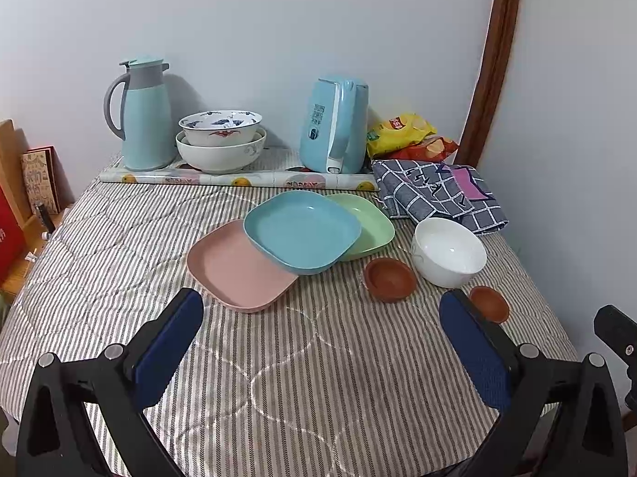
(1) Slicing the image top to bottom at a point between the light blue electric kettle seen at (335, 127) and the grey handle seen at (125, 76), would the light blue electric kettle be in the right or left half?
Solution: right
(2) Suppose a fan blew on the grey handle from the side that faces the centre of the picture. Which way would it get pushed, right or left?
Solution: left
